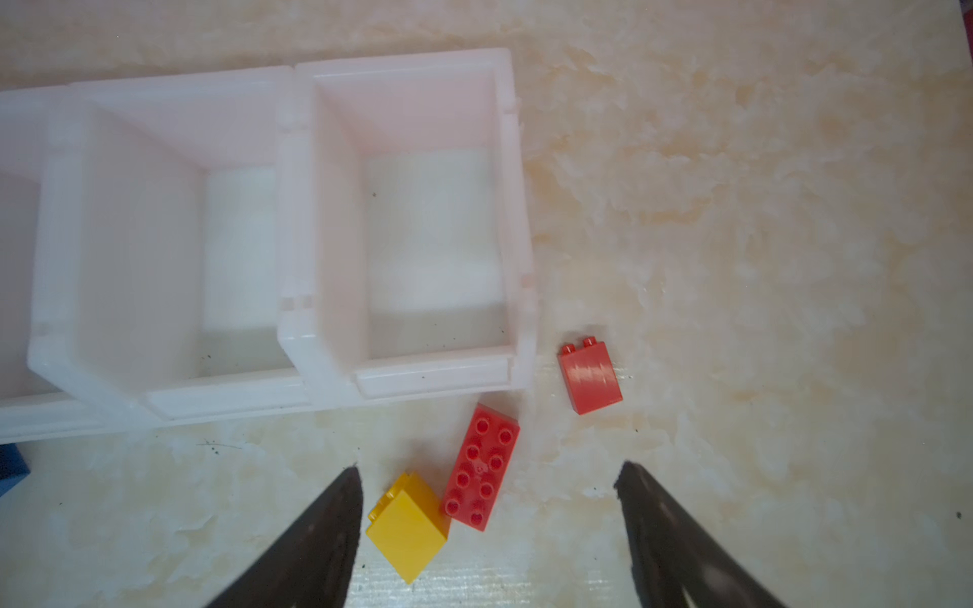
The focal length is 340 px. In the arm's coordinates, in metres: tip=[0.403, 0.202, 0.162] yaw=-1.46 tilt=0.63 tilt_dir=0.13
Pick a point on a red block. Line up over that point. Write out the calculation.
Red block: at (491, 433)
Spot straight below the gripper: (489, 407)
Gap right in the picture ~ 0.002 m
Gap up in the picture ~ -0.014 m
Picture right, in the arm's axes = (cos(yaw), sin(yaw)) = (cos(-1.46), sin(-1.46)) = (0.111, -0.994)
Picture up, in the arm's axes = (-sin(yaw), cos(yaw)) = (0.994, 0.111)
Move = gap right * picture right + gap up * picture up = 0.002 * (0.111, -0.994) + (-0.014) * (0.994, 0.111) = (-0.014, -0.004) m
New position = tip + move = (0.403, 0.202) + (-0.014, -0.004) = (0.389, 0.198) m
Length of the move = sqrt((-0.014)**2 + (-0.004)**2) = 0.015 m
Lined up before the move (within 0.02 m)? 0.015 < 0.02, so yes
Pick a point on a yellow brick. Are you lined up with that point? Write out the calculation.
Yellow brick: at (407, 530)
Spot straight below the gripper: (489, 407)
Gap right in the picture ~ -0.048 m
Gap up in the picture ~ -0.063 m
Picture right, in the arm's axes = (cos(yaw), sin(yaw)) = (cos(-1.46), sin(-1.46)) = (0.111, -0.994)
Picture up, in the arm's axes = (-sin(yaw), cos(yaw)) = (0.994, 0.111)
Move = gap right * picture right + gap up * picture up = -0.048 * (0.111, -0.994) + (-0.063) * (0.994, 0.111) = (-0.068, 0.041) m
New position = tip + move = (0.403, 0.202) + (-0.068, 0.041) = (0.335, 0.243) m
Length of the move = sqrt((-0.068)**2 + 0.041**2) = 0.079 m
Lined up (within 0.02 m)? 0.079 >= 0.02, so no
